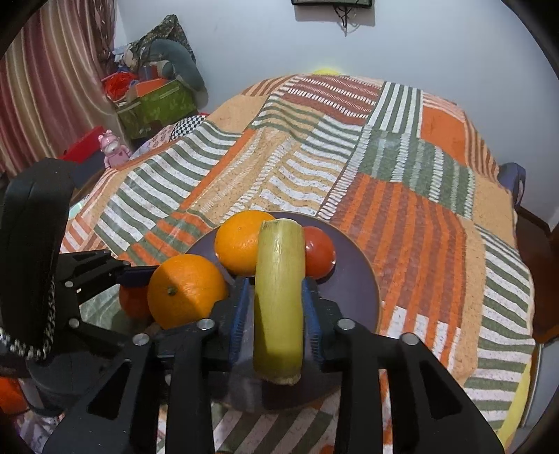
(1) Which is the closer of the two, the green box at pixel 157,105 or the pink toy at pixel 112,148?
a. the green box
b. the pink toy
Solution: b
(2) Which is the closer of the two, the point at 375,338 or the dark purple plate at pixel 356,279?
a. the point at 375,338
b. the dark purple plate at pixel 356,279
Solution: a
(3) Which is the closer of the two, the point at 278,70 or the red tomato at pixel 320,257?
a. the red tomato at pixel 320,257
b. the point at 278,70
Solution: a
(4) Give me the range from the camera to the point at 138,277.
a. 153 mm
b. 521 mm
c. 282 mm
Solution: a
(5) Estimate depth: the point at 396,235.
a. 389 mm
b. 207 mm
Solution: b
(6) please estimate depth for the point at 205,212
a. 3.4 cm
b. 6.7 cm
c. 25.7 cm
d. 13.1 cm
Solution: c
